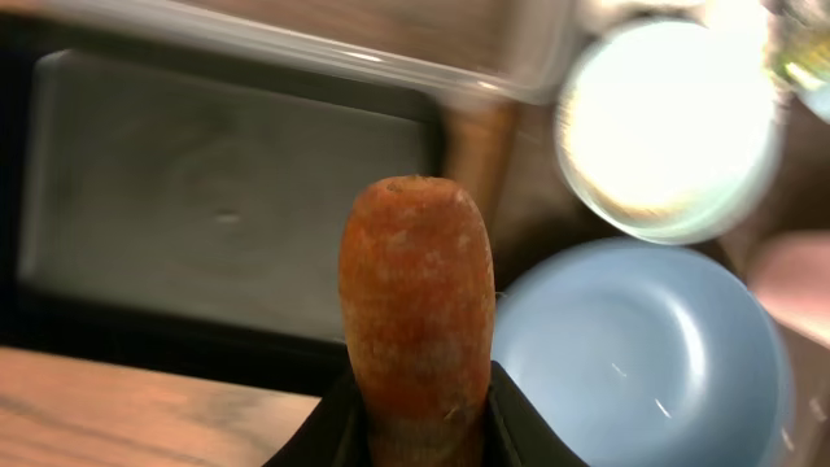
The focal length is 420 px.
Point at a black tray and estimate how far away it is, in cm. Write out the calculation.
Pixel: (191, 161)
Endpoints: (169, 371), (227, 57)
Size in the image = √((227 - 169)² + (371 - 57)²) = 319 px
Physical size ≈ 19.5 cm
Depth = focal length · physical size / size in the image = 420 · 19.5 / 319 = 25.7 cm
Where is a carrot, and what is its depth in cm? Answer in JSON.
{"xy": [416, 263], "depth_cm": 7.2}
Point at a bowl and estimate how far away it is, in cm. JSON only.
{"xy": [638, 349], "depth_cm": 29.6}
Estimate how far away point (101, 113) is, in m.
0.261
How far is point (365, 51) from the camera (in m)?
0.265
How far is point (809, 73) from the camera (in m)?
0.242
